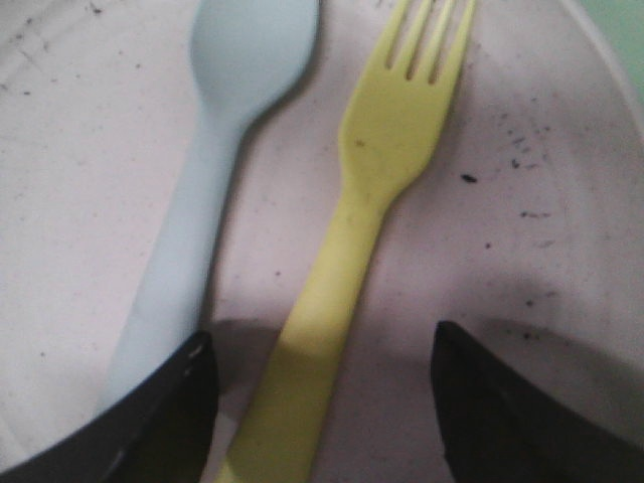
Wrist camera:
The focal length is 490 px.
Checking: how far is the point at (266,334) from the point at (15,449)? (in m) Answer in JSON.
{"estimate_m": 0.070}
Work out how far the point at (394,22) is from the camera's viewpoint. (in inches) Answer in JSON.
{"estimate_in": 5.1}
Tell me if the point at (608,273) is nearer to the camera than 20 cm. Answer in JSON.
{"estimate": true}
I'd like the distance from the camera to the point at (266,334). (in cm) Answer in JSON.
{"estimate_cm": 13.0}
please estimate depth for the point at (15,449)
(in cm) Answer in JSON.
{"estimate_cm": 12.7}
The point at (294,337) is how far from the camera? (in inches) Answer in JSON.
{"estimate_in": 4.7}
